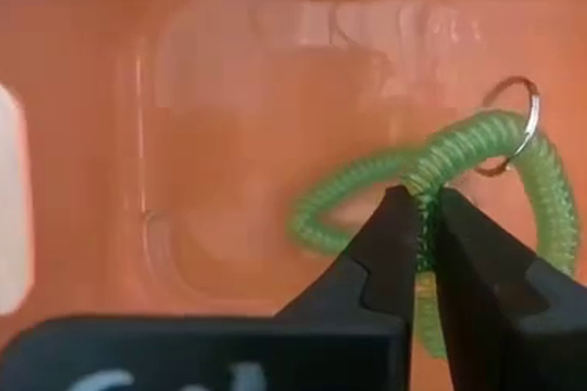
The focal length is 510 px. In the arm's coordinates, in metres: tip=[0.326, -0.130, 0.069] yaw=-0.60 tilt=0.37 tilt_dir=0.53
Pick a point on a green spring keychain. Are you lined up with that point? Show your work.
Green spring keychain: at (493, 133)
Spot straight below the gripper: (374, 191)
Offset right in the image: about 0.019 m
Offset up in the image: about 0.019 m
Image right, in the arm's axes = (cos(yaw), sin(yaw)) = (cos(-0.60), sin(-0.60)) = (0.825, -0.565)
Image up, in the arm's axes = (-sin(yaw), cos(yaw)) = (0.565, 0.825)
Move = offset right * image right + offset up * image up = 0.019 * (0.825, -0.565) + 0.019 * (0.565, 0.825) = (0.026, 0.005) m
Goal = tip + move = (0.326, -0.130) + (0.026, 0.005) = (0.352, -0.125) m
Distance to move = sqrt(0.026^2 + 0.005^2) = 0.026 m
Lined up (within 0.02 m)? 0.026 >= 0.02, so no
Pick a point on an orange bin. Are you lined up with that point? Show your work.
Orange bin: at (232, 33)
Spot straight below the gripper: (374, 191)
Offset right in the image: about -0.045 m
Offset up in the image: about 0.052 m
Image right, in the arm's axes = (cos(yaw), sin(yaw)) = (cos(-0.60), sin(-0.60)) = (0.825, -0.565)
Image up, in the arm's axes = (-sin(yaw), cos(yaw)) = (0.565, 0.825)
Move = offset right * image right + offset up * image up = -0.045 * (0.825, -0.565) + 0.052 * (0.565, 0.825) = (-0.008, 0.068) m
Goal = tip + move = (0.326, -0.130) + (-0.008, 0.068) = (0.318, -0.062) m
Distance to move = sqrt((-0.008)^2 + 0.068^2) = 0.068 m
Lined up (within 0.02 m)? 0.068 >= 0.02, so no
